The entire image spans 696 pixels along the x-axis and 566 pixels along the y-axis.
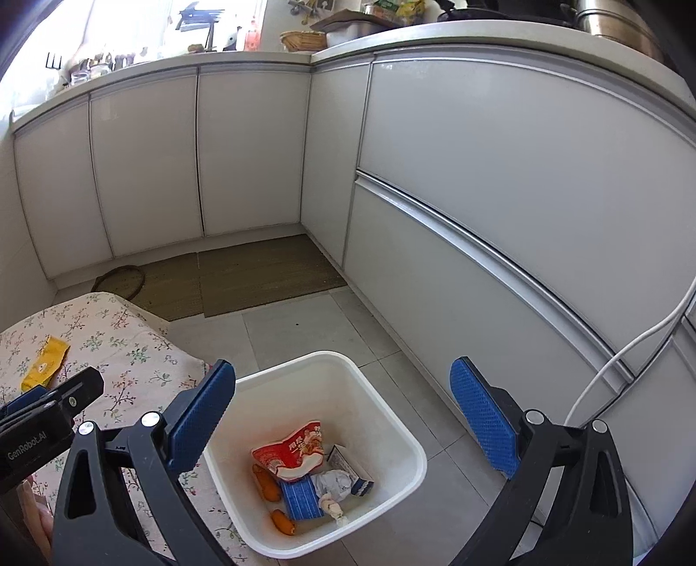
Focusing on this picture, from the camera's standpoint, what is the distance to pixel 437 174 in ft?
1.402

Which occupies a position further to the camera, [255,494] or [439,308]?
[439,308]

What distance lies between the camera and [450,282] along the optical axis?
18.02 inches

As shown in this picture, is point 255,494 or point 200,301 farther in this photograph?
point 200,301

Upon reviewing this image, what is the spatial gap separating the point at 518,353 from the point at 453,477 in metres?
0.319

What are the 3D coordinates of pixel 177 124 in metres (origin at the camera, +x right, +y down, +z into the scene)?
(-0.537, -0.530, 0.627)

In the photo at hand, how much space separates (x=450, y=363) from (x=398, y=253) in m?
0.260

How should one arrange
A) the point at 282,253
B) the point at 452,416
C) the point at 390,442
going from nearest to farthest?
the point at 390,442, the point at 452,416, the point at 282,253

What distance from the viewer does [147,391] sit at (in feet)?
0.865

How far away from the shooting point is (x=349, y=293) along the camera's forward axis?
2.936 ft

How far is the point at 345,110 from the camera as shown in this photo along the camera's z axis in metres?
0.623

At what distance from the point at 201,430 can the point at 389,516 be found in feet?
1.677

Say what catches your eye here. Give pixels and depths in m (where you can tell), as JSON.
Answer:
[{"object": "red wrapper", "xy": [291, 448], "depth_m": 0.416}, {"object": "yellow packet", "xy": [45, 361]}, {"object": "white cable", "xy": [630, 343]}, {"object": "white bin", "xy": [391, 418], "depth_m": 0.293}, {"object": "brown mat", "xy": [260, 274], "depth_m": 0.921}]

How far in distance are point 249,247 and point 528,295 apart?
3.221 ft

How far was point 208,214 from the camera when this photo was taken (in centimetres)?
88.4

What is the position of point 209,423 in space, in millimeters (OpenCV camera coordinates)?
(-46, 47, 76)

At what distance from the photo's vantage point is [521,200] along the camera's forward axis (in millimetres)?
299

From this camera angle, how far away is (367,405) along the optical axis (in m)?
0.330
